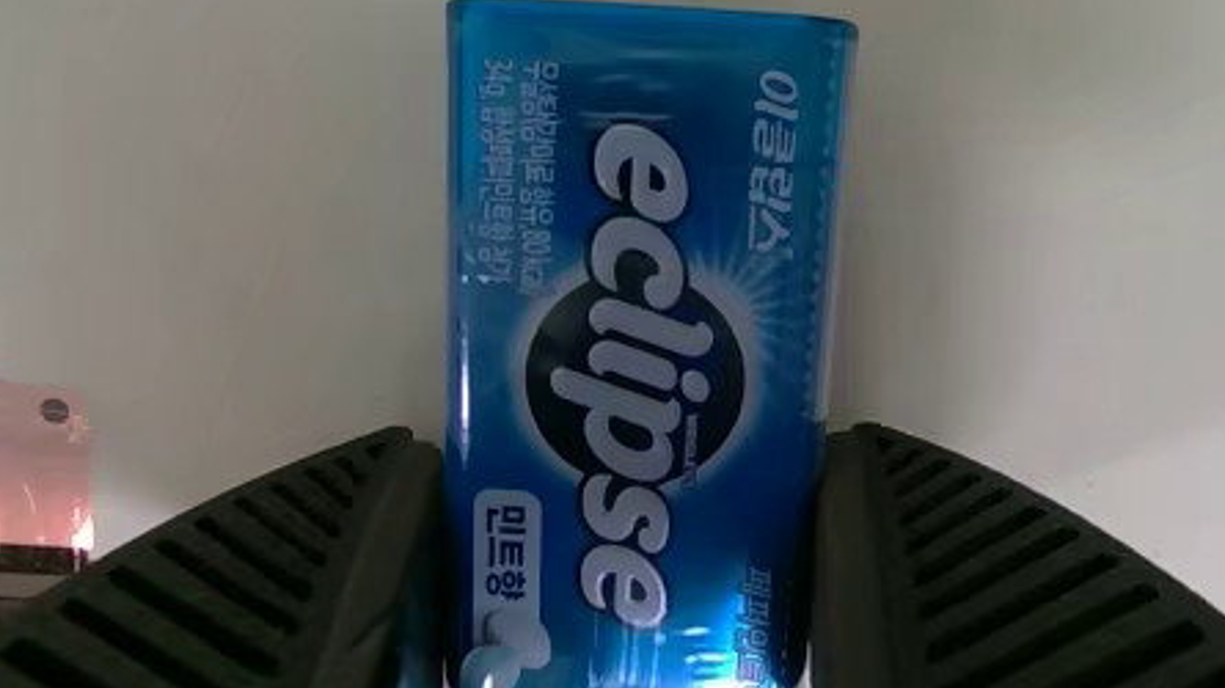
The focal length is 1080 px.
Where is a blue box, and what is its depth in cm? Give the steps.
Position in the image: (645, 149)
Endpoints: (449, 369), (823, 392)
Apparent size = sqrt((823 - 449)^2 + (392 - 369)^2) = 375 px
Real size: about 3.7 cm
Distance = focal length * real size / apparent size = 1080 * 3.7 / 375 = 10.7 cm
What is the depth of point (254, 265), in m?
0.116
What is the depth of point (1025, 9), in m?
0.118
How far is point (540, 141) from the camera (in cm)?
10.0
